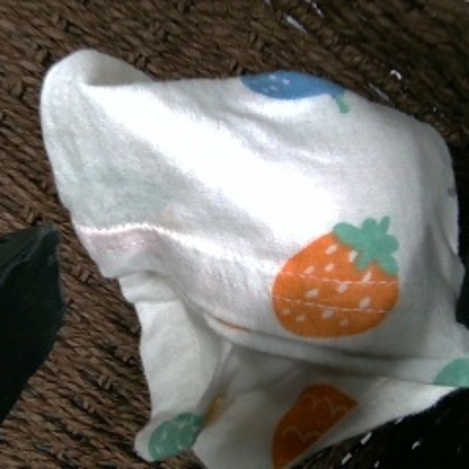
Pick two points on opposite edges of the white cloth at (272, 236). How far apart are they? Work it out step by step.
True size ≈ 8.6 cm
Endpoints: (225, 78), (335, 443)
Apparent size = √((335 - 225)² + (443 - 78)²) = 381 px
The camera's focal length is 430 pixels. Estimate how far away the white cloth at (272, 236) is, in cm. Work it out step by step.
Depth = focal length × true size / apparent size = 430 × 8.6 / 381 = 9.7 cm
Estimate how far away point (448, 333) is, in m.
0.084
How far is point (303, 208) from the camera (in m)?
0.088
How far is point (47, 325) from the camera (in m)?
0.085
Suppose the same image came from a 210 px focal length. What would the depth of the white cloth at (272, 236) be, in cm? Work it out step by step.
Depth = focal length × true size / apparent size = 210 × 8.6 / 381 = 4.7 cm
